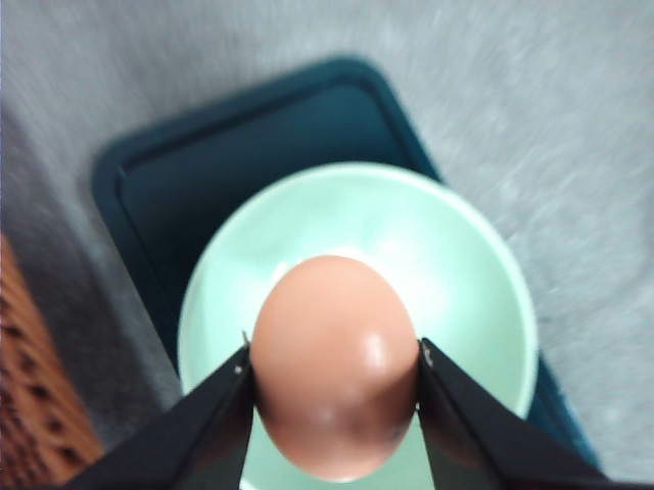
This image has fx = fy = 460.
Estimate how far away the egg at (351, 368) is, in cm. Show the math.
True span ≈ 3.8 cm
Edge pixels: (253, 368), (417, 368)
Span in pixels = 417 − 253 = 164 px
Depth = focal length × true span ÷ span in pixels = 460 × 3.8 ÷ 164 = 10.7 cm
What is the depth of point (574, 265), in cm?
26.6
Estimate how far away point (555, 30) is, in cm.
29.1
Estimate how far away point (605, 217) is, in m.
0.274
